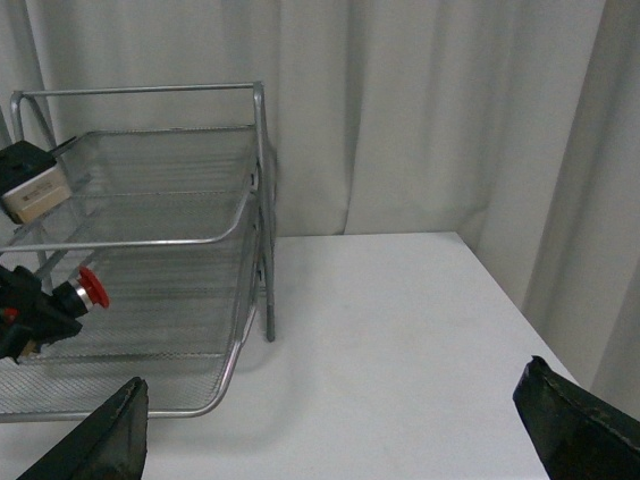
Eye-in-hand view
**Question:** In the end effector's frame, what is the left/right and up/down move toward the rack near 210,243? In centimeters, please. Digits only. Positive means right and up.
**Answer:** (-6.8, -10.3)

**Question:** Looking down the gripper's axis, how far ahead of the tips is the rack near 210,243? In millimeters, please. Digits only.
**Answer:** 284

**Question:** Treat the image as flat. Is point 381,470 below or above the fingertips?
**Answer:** below

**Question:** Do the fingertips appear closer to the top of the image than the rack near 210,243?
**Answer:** no

